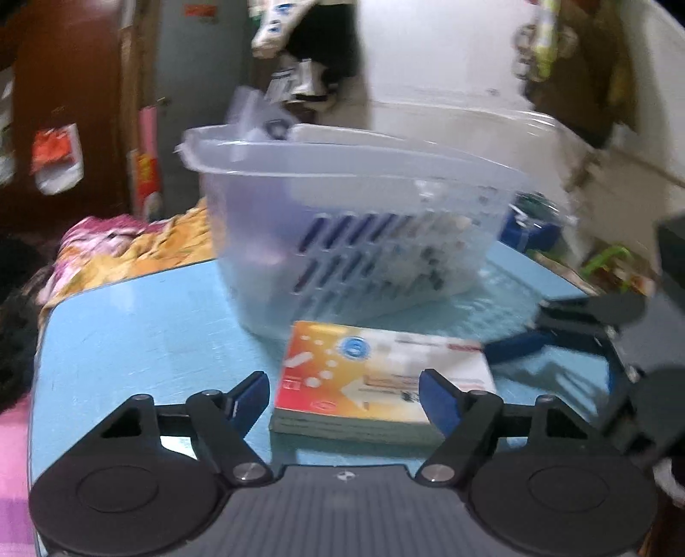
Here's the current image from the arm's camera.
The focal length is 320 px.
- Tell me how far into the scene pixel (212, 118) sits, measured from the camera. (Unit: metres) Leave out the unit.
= 2.143
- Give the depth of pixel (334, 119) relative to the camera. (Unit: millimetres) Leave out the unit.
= 1390
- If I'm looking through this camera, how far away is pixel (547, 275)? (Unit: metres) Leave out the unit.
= 0.378
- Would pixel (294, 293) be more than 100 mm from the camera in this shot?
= yep
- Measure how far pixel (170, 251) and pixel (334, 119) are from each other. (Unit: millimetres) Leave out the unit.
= 1027
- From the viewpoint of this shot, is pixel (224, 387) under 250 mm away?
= yep
